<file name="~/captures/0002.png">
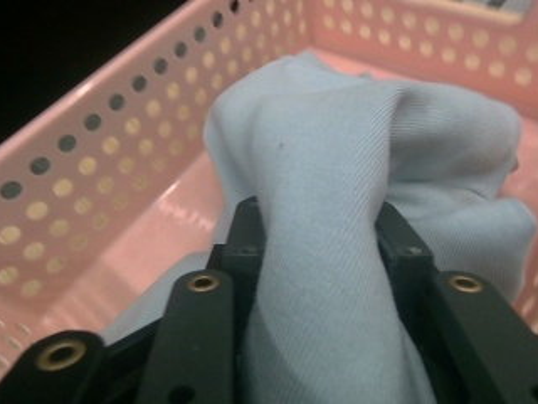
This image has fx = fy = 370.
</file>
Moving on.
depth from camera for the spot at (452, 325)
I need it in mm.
60
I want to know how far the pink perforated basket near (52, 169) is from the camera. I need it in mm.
169
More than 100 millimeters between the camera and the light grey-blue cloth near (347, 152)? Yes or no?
no
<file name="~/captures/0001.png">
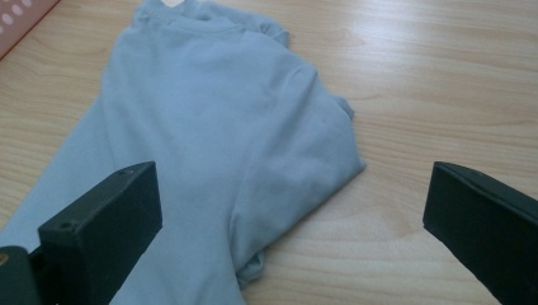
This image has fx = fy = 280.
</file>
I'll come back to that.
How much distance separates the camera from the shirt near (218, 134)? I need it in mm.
194
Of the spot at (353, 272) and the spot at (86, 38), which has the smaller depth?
spot at (353, 272)
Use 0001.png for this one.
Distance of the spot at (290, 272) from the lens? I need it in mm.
171
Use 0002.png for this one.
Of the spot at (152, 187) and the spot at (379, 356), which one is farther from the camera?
spot at (152, 187)
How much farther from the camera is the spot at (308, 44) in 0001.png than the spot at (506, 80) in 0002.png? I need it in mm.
49
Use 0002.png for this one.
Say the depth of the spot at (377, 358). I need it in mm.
62
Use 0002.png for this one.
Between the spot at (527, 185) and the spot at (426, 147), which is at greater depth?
spot at (527, 185)
